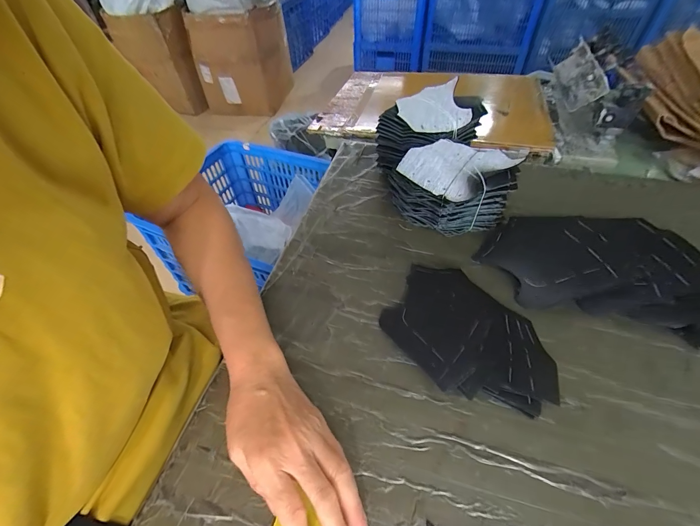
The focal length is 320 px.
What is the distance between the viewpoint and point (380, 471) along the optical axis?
0.274 m

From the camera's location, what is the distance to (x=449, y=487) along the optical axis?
26.6 cm

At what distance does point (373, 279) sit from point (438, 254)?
3.89 inches

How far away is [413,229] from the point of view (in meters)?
0.450

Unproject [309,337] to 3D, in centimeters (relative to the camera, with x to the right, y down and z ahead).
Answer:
(-4.4, 8.1, 34.9)

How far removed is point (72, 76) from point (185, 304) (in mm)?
281

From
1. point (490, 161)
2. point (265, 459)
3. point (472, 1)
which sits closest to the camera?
point (265, 459)

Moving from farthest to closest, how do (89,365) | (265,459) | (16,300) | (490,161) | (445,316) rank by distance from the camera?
(490,161) > (445,316) > (265,459) > (89,365) > (16,300)

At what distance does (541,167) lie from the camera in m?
0.529

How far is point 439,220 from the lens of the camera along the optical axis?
422mm

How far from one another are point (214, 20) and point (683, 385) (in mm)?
2564

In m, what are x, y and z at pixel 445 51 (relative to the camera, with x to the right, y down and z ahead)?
(0.619, -1.372, 2.076)

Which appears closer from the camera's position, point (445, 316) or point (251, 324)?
point (251, 324)

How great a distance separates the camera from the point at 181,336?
0.355 meters

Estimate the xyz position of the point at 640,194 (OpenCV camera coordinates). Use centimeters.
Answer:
(43.7, -10.3, 48.0)

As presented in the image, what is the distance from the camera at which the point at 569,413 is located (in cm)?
30.0

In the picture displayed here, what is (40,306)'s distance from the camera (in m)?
0.165

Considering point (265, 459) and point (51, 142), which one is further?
point (265, 459)

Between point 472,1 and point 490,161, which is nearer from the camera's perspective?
point 490,161

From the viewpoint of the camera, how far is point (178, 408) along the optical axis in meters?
0.319

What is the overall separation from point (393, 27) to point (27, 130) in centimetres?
239.9

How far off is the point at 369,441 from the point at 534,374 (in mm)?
175

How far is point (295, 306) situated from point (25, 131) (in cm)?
26.4
